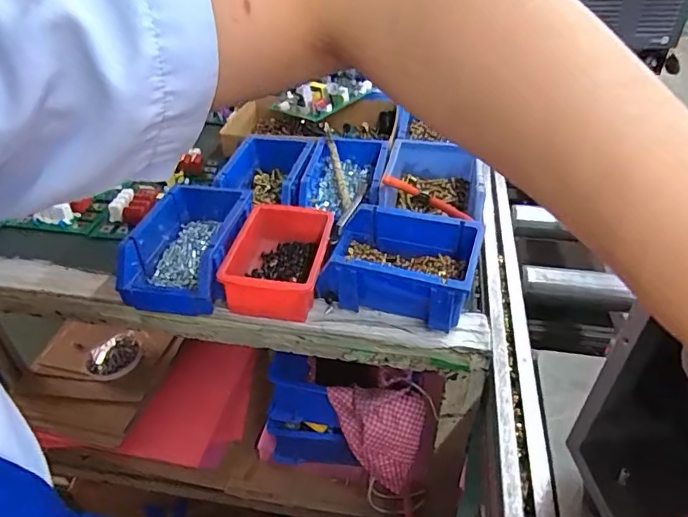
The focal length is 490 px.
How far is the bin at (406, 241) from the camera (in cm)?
51.8
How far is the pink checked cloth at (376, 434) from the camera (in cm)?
63.7
